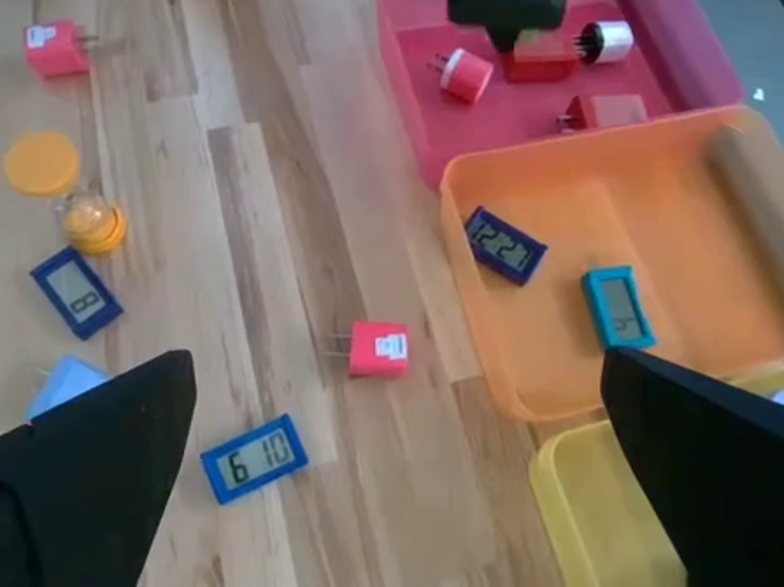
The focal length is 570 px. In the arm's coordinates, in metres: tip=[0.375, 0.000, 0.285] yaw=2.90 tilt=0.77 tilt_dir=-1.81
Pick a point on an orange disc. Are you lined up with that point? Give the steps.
Orange disc: pixel (42, 163)
Where the gripper would land if it went straight down: (374, 476)
Gap right in the image ≈ -0.201 m
Gap up in the image ≈ 0.170 m
Image right, in the arm's axes = (cos(yaw), sin(yaw)) = (cos(2.90), sin(2.90)) = (-0.971, 0.239)
Image up, in the arm's axes = (-sin(yaw), cos(yaw)) = (-0.239, -0.971)
Move = gap right × image right + gap up × image up = -0.201 × (-0.971, 0.239) + 0.170 × (-0.239, -0.971) = (0.155, -0.213) m
Target = tip + move = (0.375, 0.000) + (0.155, -0.213) = (0.530, -0.213) m
Distance to move = √(0.155² + (-0.213)²) = 0.263 m
Lined up (within 0.02 m)? 0.263 ≥ 0.02, so no
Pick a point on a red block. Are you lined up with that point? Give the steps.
Red block: pixel (377, 349)
Where the gripper would land if it went straight down: (374, 476)
Gap right in the image ≈ 0.003 m
Gap up in the image ≈ 0.077 m
Image right, in the arm's axes = (cos(yaw), sin(yaw)) = (cos(2.90), sin(2.90)) = (-0.971, 0.239)
Image up, in the arm's axes = (-sin(yaw), cos(yaw)) = (-0.239, -0.971)
Move = gap right × image right + gap up × image up = 0.003 × (-0.971, 0.239) + 0.077 × (-0.239, -0.971) = (-0.021, -0.074) m
Target = tip + move = (0.375, 0.000) + (-0.021, -0.074) = (0.354, -0.074) m
Distance to move = √((-0.021)² + (-0.074)²) = 0.077 m
Lined up (within 0.02 m)? 0.077 ≥ 0.02, so no
